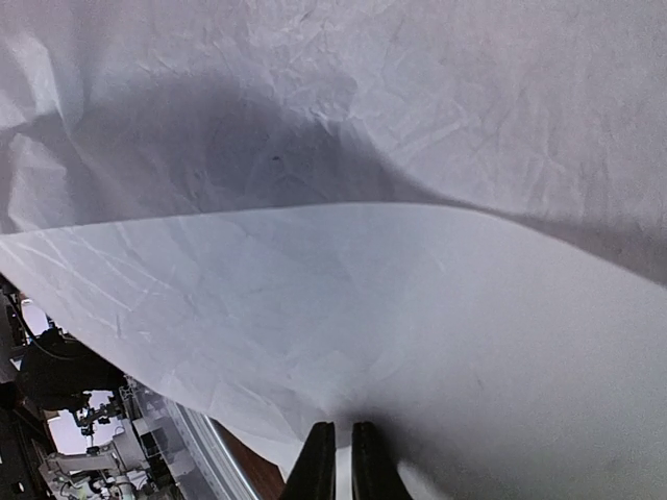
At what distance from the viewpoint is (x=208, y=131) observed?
121mm

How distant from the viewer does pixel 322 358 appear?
9.9cm

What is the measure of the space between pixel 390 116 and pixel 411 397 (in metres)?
0.06

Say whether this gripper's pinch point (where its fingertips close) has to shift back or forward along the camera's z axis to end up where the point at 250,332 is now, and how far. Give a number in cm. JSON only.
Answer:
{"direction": "forward", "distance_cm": 2.3}

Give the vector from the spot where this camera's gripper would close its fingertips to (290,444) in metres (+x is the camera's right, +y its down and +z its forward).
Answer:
(-0.019, 0.017, 0.022)

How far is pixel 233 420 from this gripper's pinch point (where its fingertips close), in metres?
0.04

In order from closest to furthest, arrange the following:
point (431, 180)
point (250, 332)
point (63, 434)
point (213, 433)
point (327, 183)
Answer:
point (431, 180) → point (327, 183) → point (250, 332) → point (213, 433) → point (63, 434)

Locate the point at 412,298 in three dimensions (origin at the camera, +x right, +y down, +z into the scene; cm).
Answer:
(1.6, 1.1, 7.5)

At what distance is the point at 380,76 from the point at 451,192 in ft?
0.10

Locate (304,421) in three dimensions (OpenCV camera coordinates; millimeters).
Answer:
(-12, 59, 110)

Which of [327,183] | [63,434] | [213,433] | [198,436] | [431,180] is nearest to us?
[431,180]

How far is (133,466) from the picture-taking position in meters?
0.70

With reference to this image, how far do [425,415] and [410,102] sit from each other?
0.07 m

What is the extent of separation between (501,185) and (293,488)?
0.07 metres

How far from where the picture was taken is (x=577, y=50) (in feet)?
0.13

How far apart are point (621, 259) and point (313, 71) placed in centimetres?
7.9

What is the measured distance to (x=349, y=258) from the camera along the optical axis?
86 mm

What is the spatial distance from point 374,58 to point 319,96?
1.9 centimetres

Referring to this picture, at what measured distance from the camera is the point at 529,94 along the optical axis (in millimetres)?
48

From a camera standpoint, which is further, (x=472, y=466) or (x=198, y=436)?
(x=198, y=436)

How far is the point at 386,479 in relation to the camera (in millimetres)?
62

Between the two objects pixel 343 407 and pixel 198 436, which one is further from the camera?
pixel 198 436

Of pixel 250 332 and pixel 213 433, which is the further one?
pixel 213 433

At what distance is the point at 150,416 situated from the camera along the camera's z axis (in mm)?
460

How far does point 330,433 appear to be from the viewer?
8.5 cm

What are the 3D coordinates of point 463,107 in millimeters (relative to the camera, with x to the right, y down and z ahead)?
(22, -25, 57)

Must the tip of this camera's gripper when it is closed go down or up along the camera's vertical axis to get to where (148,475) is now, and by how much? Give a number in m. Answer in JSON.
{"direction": "down", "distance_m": 0.559}
